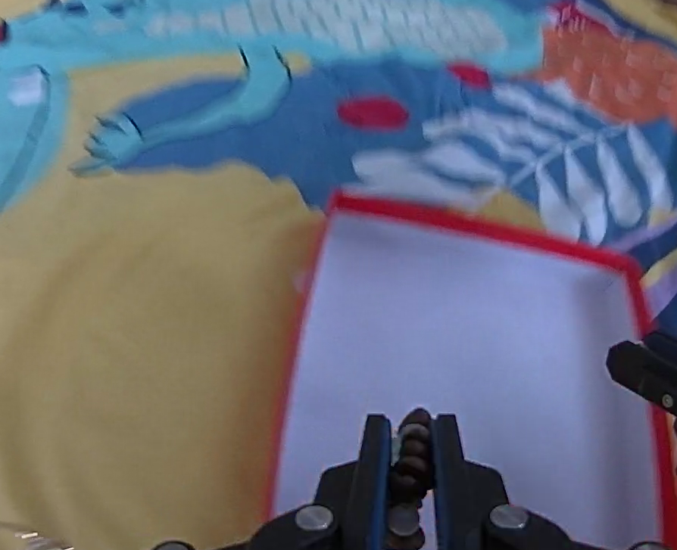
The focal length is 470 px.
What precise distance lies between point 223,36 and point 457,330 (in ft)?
1.28

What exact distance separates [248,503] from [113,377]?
0.10 metres

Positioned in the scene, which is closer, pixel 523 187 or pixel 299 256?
pixel 299 256

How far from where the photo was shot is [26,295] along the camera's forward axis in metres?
0.24

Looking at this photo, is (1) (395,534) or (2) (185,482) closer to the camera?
(1) (395,534)

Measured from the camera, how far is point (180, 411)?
0.22 metres

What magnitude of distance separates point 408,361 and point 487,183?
15.5 cm

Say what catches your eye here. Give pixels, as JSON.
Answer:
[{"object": "dark beaded bracelet", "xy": [410, 478]}, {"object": "red-rimmed box", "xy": [645, 327]}]

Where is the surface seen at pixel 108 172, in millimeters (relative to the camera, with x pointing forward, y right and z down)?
(311, -173, -77)

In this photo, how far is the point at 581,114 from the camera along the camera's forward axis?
42.8 cm

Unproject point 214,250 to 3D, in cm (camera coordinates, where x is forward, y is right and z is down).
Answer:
(27.7, -7.6, -1.6)

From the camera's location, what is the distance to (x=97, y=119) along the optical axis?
1.146 ft

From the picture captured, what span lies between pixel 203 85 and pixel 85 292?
221 mm

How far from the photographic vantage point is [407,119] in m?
0.39

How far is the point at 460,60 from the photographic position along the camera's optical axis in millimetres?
468

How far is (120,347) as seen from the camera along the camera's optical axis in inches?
9.28

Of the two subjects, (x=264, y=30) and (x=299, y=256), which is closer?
(x=299, y=256)

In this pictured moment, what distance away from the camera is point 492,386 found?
0.25 meters
